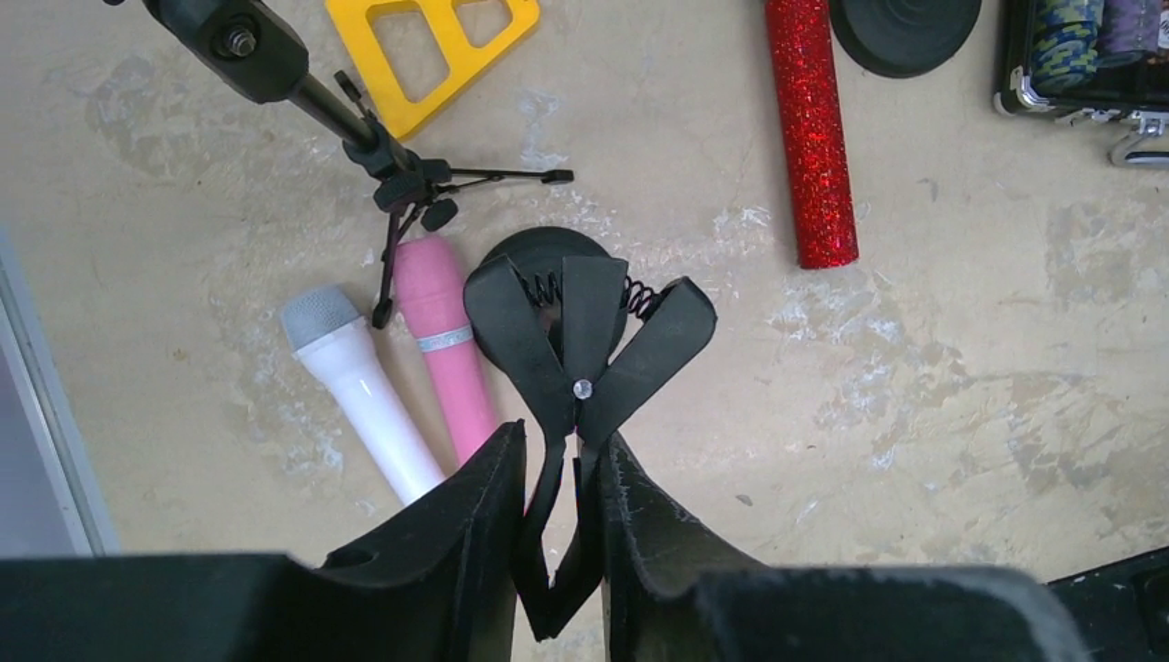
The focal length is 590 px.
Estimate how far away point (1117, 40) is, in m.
0.401
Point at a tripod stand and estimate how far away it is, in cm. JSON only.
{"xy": [233, 31], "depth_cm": 12.2}
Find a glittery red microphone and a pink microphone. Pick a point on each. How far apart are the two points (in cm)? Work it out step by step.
Glittery red microphone: at (818, 217), depth ≈ 39.9 cm
Pink microphone: at (428, 275), depth ≈ 36.6 cm
Gap across the image ≈ 25.7 cm
Depth gap = 39.9 - 36.6 = 3.3 cm
Total distance = √(gap across the image² + depth gap²) = √(25.7² + 3.3²) = 25.9 cm
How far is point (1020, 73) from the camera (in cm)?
40.2
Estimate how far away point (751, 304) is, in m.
0.433
